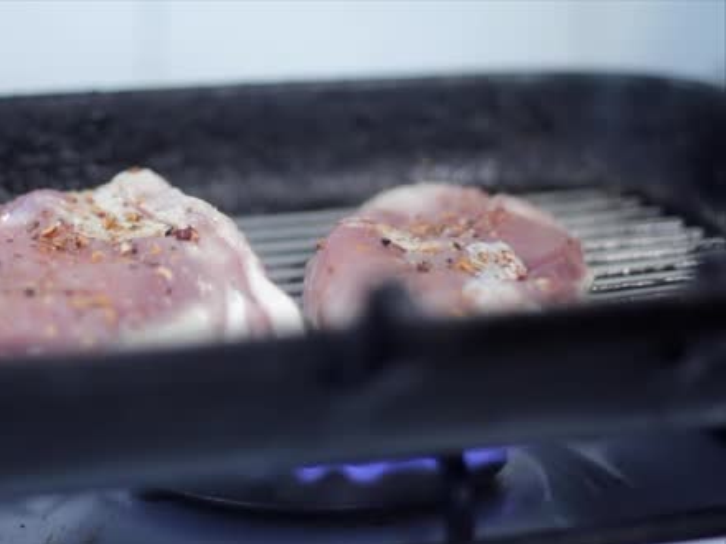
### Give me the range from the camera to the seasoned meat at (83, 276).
Around 44.0cm

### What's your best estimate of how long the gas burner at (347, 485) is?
Around 8.9cm

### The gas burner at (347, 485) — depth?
Around 45.8cm

